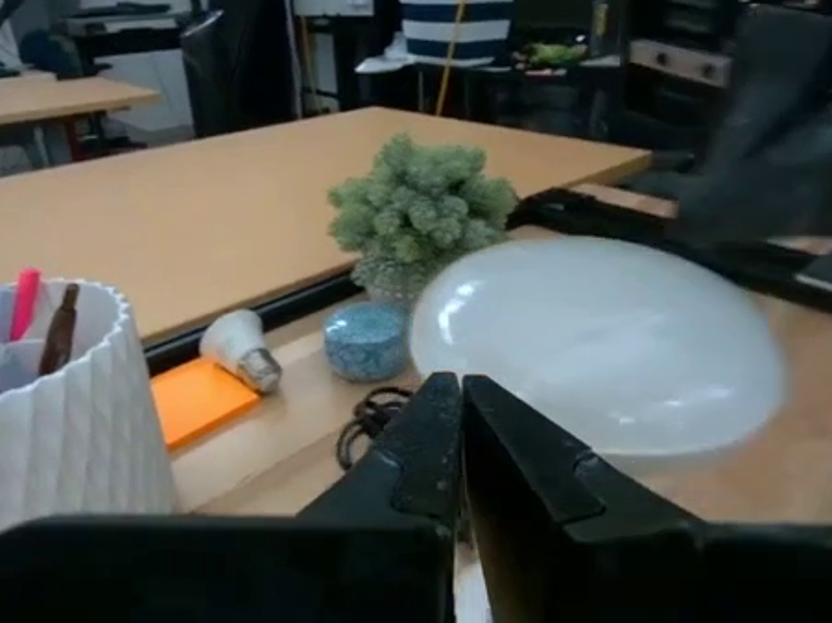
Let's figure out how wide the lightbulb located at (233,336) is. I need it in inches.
1.5 in.
